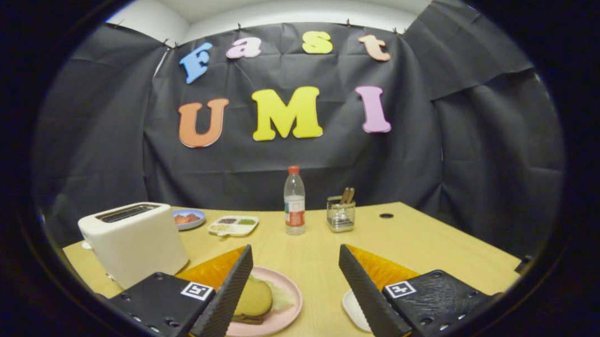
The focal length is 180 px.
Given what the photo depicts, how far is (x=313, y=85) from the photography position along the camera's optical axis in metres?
0.897

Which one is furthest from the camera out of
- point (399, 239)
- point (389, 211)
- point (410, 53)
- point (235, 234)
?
point (410, 53)

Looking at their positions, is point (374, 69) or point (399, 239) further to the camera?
point (374, 69)

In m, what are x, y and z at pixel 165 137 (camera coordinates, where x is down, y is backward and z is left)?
(-0.211, -0.829, 0.805)

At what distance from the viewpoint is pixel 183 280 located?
67 mm

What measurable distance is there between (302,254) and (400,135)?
89.3 cm

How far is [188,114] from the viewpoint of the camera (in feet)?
2.845

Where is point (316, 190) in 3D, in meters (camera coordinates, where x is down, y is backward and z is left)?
(0.130, -0.915, -0.086)

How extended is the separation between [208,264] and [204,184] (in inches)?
35.25

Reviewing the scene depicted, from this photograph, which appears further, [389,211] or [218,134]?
[218,134]

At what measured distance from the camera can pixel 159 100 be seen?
0.801 metres

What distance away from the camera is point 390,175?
36.50 inches

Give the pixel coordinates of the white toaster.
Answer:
[131,240]

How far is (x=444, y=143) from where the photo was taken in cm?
78.3

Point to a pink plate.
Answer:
(286, 321)

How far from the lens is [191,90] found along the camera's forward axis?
87.1 centimetres

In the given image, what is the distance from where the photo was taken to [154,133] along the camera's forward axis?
31.27 inches

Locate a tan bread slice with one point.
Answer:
[255, 300]

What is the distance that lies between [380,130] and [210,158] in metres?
0.936

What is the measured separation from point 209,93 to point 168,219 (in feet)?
3.038
